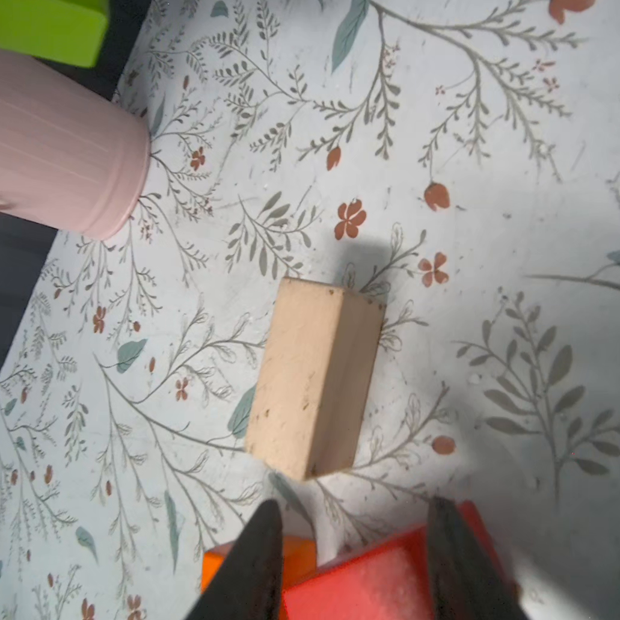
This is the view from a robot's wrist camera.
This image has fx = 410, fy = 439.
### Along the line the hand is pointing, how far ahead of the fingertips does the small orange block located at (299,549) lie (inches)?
1.2 in.

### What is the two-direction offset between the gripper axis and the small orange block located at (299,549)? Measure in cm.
Left: 2.3 cm, down: 5.8 cm.

